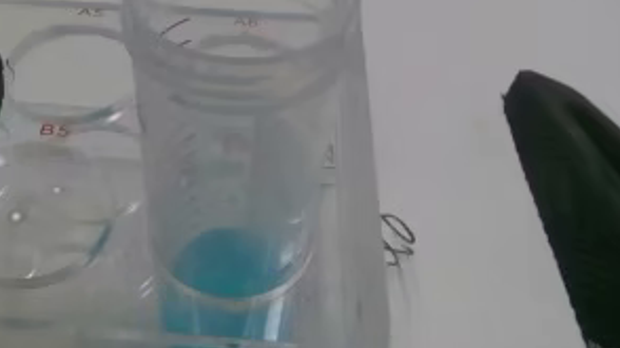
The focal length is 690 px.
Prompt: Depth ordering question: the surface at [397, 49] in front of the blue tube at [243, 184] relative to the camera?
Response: nope

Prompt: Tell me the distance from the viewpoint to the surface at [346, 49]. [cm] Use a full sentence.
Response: In this image, the depth of the surface at [346, 49] is roughly 26.2 centimeters.

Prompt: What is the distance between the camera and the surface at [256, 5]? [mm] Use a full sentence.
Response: The estimated depth of the surface at [256, 5] from the camera is 268 millimeters.

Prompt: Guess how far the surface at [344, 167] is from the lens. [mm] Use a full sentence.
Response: The depth of the surface at [344, 167] is 229 millimeters.

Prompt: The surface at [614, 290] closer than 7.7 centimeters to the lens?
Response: nope

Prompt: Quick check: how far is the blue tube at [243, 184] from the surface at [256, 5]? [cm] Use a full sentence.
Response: The blue tube at [243, 184] and the surface at [256, 5] sit about 17.6 centimeters from each other.

